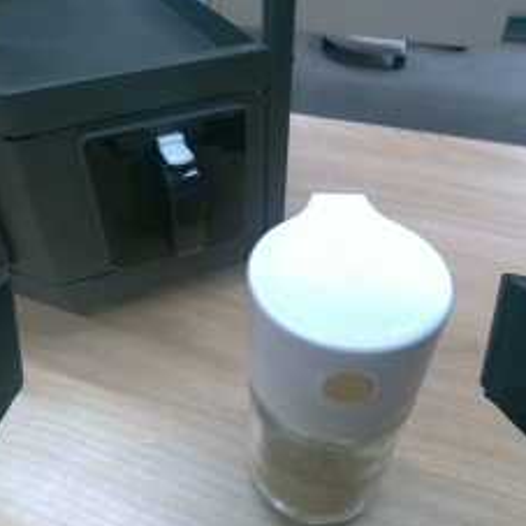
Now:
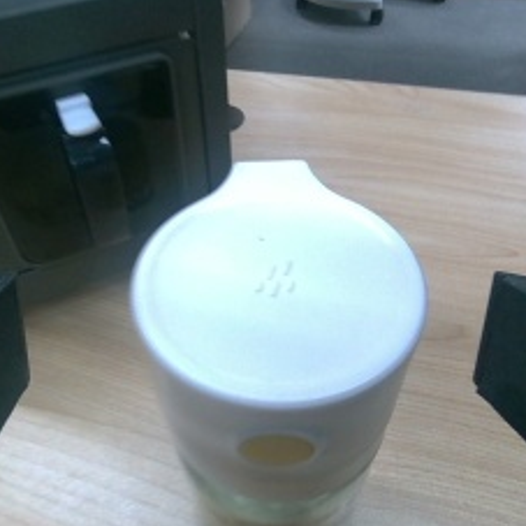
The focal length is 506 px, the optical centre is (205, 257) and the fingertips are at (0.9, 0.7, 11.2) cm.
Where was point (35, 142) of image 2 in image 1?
[137, 168]
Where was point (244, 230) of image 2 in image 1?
[325, 240]
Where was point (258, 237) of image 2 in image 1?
[335, 245]
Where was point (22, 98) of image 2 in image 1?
[133, 133]
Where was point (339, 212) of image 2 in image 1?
[391, 232]
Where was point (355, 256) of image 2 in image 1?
[404, 261]
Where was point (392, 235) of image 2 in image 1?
[431, 250]
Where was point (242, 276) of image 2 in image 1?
[326, 269]
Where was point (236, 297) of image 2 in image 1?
[323, 282]
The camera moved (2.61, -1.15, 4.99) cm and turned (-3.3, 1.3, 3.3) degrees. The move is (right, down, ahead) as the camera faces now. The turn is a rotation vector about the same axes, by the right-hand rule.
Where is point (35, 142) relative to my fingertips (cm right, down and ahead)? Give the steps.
Match in image 1: (137, 168)
Lens distortion: small
Corrected for the turn = (137, 168) rotated by (3.3, -1.3, -3.3) degrees = (118, 142)
Parallax in x = 118 - 35 = 83 px
Pixels from centre = 118 - 205 = -87 px
Depth = (focal length * move right - pixels from centre * move ahead) / parallax = (506 * 2.61 - (-87) * 4.99) / 83 = (1320.66 - (-434.13)) / 83 = 1754.79 / 83 = 21.1 cm
Right of the camera = (x - centre x) * depth / focal length = (35 - 205) * 21.1 / 506 = -7.1 cm
Down from the camera = (y - centre y) * depth / focal length = (142 - 257) * 21.1 / 506 = -4.8 cm
Offset = (right, down, depth) - fingertips = (-7.1, -4.8, 21.1) - (0.9, 0.7, 11.2) = (-8.0, -5.5, 9.9) cm
Would closing now pinch that exact spot? no
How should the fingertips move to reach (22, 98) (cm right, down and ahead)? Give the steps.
Match in image 1: (133, 133)
Lens distortion: small
Corrected for the turn = (133, 133) rotated by (3.3, -1.3, -3.3) degrees = (112, 106)
Parallax in x = 112 - 22 = 90 px
Pixels from centre = 112 - 205 = -93 px
Depth = (focal length * move right - pixels from centre * move ahead) / parallax = (506 * 2.61 - (-93) * 4.99) / 90 = (1320.66 - (-464.07)) / 90 = 1784.73 / 90 = 19.8 cm
Right of the camera = (x - centre x) * depth / focal length = (22 - 205) * 19.8 / 506 = -7.2 cm
Down from the camera = (y - centre y) * depth / focal length = (98 - 257) * 19.8 / 506 = -6.2 cm
Offset = (right, down, depth) - fingertips = (-7.2, -6.2, 19.8) - (0.9, 0.7, 11.2) = (-8.1, -6.9, 8.6) cm
Would closing now pinch that exact spot? no
